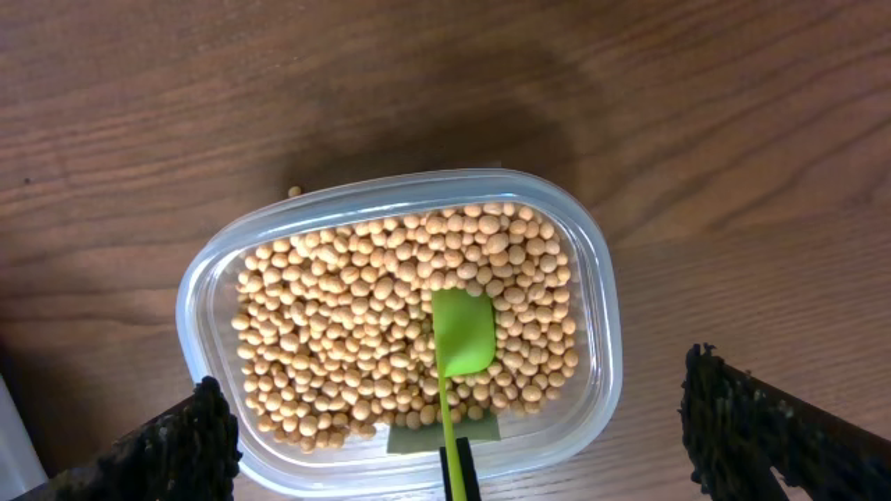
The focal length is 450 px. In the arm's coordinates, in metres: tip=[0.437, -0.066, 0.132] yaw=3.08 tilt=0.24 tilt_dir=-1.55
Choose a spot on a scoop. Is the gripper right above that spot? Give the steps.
Scoop: pixel (462, 312)
Spot straight below the gripper: (446, 296)
Gap right in the image: about 0.006 m
Gap up in the image: about -0.007 m
Image right, in the arm's axes = (cos(yaw), sin(yaw)) = (cos(3.08), sin(3.08)) = (-0.998, 0.062)
Image up, in the arm's axes = (-sin(yaw), cos(yaw)) = (-0.062, -0.998)
Move = gap right * image right + gap up * image up = 0.006 * (-0.998, 0.062) + (-0.007) * (-0.062, -0.998) = (-0.006, 0.007) m
Target = tip + move = (0.437, -0.066) + (-0.006, 0.007) = (0.431, -0.059) m
Length of the move = sqrt((-0.006)^2 + 0.007^2) = 0.009 m
Lined up (within 0.02 m)? 0.009 < 0.02, so yes
